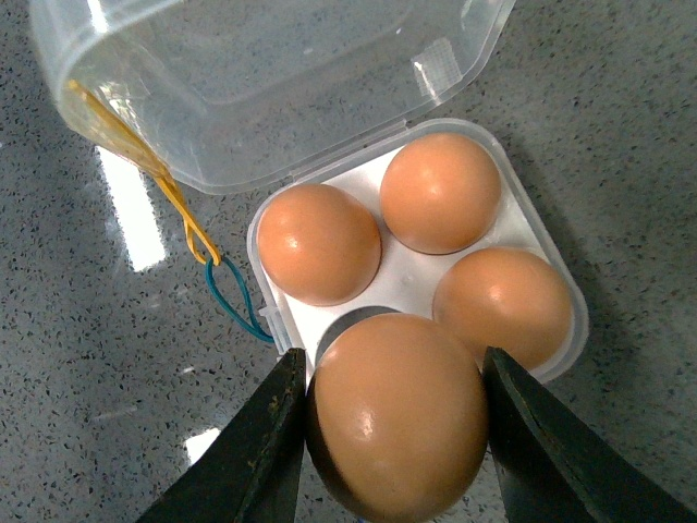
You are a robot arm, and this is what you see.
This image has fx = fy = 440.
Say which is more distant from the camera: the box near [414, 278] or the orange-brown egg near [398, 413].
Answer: box
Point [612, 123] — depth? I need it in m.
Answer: 0.18
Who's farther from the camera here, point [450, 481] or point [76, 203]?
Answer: point [76, 203]
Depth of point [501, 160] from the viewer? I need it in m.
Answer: 0.15
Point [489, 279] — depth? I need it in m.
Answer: 0.12
